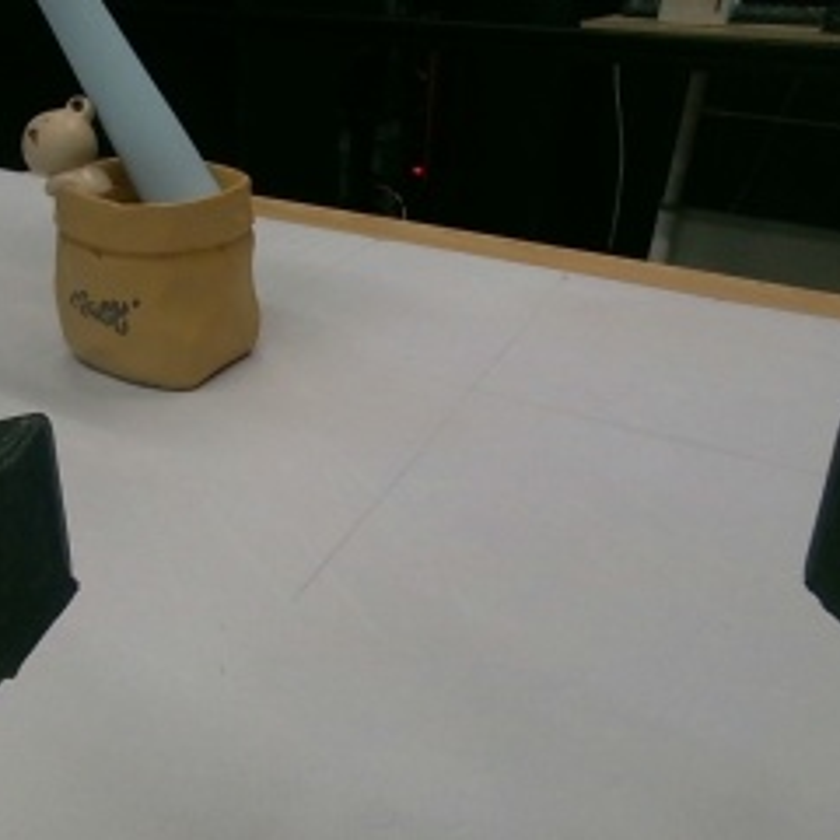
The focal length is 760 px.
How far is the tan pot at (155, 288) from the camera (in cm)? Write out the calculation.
Physical span ≈ 7.6 cm
Edge pixels: (57, 273), (250, 273)
Span in pixels = 250 - 57 = 193 px
Depth = focal length * physical span / span in pixels = 760 * 7.6 / 193 = 29.9 cm
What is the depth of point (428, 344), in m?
0.35
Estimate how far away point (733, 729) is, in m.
0.18
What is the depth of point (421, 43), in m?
1.13
